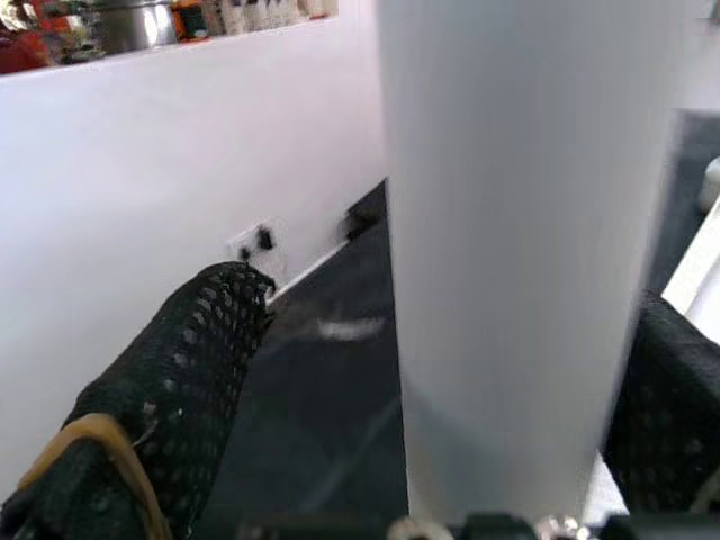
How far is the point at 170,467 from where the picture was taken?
2.46 inches

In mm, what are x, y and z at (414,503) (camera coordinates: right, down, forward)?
(10, 43, 82)

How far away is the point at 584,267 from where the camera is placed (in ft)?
0.166

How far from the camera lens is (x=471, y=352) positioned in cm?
5.9

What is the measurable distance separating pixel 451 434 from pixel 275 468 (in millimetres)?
242

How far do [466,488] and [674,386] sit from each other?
33mm

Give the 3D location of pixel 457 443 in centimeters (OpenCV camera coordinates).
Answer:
(1.4, 2.6, 6.7)

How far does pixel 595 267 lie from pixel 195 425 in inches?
2.23

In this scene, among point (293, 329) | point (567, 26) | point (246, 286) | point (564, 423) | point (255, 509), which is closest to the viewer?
point (567, 26)

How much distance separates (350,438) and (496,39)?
28.4 centimetres

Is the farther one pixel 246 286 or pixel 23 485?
pixel 246 286

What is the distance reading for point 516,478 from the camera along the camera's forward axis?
6.5 cm

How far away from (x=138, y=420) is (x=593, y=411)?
0.197ft

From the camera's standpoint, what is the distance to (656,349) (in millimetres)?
67

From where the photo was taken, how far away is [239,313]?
86mm

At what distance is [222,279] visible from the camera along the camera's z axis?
88mm

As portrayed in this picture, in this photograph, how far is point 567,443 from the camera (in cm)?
6.3

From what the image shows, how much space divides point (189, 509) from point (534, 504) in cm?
5.0

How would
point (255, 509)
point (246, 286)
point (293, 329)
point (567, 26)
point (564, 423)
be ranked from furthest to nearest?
point (293, 329)
point (255, 509)
point (246, 286)
point (564, 423)
point (567, 26)

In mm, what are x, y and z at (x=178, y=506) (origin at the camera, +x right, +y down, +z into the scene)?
(-25, 33, 63)

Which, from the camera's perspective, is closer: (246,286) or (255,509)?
(246,286)

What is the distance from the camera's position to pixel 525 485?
0.216 ft

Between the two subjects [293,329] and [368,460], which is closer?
[368,460]
